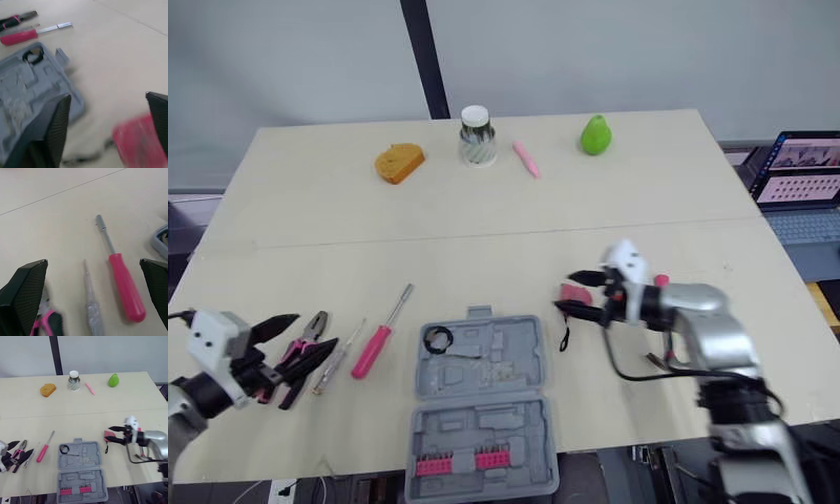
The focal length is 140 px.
**How far is the spot at (75, 33) located from the spot at (73, 96) (centimeters)? Roughly is fine.**
~20 centimeters

**How far is the spot at (22, 30) located from the spot at (149, 26) (centimeters)? Roughly is fine.**
~35 centimeters

**How far is the spot at (10, 84) located from the spot at (61, 64) (centimeters)? Roughly is fine.**
~11 centimeters

